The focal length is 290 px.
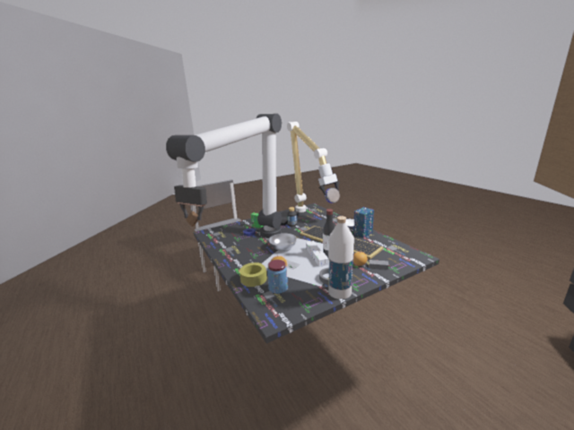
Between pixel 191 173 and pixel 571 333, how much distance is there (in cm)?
254.7

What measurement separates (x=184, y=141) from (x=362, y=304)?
1.84 metres

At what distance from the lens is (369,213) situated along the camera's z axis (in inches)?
60.22

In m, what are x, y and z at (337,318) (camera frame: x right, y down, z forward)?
(0.373, 0.762, 2.118)

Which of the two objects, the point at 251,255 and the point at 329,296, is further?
the point at 251,255

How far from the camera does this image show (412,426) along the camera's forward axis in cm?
139.5

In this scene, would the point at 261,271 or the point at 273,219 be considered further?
the point at 273,219

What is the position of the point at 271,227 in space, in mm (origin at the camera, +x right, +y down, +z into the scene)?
(-88, 73, 1609)

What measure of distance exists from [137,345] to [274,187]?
1.46m

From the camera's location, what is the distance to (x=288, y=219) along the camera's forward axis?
1738mm

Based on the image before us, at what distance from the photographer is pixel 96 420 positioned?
1.49m

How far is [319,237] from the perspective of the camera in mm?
1544

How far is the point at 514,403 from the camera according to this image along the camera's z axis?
58.21 inches

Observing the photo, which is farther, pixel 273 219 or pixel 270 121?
pixel 273 219

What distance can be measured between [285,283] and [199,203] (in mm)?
448

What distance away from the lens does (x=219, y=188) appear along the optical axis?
2656 millimetres

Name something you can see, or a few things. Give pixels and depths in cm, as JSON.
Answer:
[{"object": "box", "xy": [317, 253], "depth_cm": 134.0}, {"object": "bottle", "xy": [340, 261], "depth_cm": 102.5}, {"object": "jar", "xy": [277, 276], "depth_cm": 109.4}, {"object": "bowl", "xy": [282, 241], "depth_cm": 153.2}]

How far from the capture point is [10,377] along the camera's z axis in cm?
176.0
